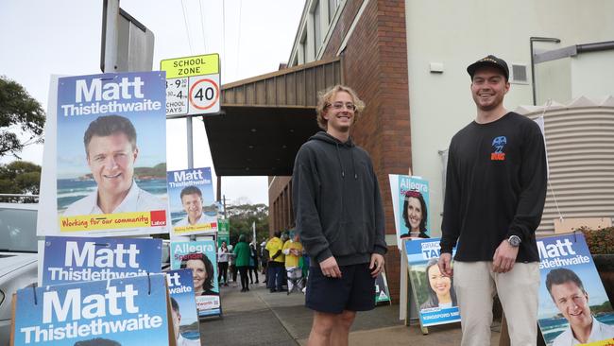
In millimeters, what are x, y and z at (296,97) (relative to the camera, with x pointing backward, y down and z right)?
(-11102, -1725, -250)

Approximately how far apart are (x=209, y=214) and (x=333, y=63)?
4447mm

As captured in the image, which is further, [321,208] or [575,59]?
[575,59]

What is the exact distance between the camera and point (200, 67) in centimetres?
766

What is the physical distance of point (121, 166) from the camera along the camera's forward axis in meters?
3.34

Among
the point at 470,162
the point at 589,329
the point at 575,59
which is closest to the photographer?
the point at 470,162

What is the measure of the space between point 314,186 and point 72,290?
4.95ft

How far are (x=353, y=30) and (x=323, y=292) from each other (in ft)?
25.7

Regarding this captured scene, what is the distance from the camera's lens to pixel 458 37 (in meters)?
8.35

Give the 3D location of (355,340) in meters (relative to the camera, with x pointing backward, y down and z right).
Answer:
(-5.37, 1.86, 0.54)

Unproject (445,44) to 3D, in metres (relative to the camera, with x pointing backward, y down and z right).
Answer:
(-8.32, -2.20, 2.38)

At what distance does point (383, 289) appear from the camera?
25.3 feet

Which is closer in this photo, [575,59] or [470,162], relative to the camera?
[470,162]

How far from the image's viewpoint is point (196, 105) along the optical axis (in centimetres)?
759

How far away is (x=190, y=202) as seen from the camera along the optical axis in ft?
29.7

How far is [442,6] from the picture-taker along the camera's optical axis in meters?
8.33

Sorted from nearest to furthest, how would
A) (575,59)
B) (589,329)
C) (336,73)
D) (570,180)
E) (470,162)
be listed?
(470,162) → (589,329) → (570,180) → (575,59) → (336,73)

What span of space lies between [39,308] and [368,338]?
365cm

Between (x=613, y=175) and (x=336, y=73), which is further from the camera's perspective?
(x=336, y=73)

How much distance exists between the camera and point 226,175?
1015 inches

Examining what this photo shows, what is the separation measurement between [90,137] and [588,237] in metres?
4.37

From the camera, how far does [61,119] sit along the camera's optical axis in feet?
10.9

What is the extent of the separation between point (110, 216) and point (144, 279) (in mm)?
661
